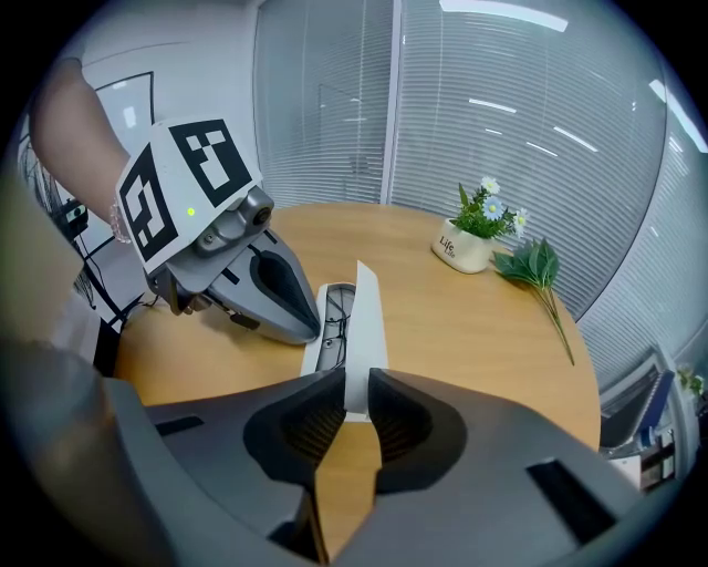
Q1. Under 0.2m from the camera, the upright lid?
A1. Yes

Q2. For the spot at 215,239 and the spot at 302,356, which is farther from the camera?
A2. The spot at 302,356

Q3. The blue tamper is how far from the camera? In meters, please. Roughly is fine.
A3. I don't see a blue tamper.

Q4. Along the viewing direction, how far away is the spot at 503,315? In meters, please. Roughly is fine.
A4. 0.23m

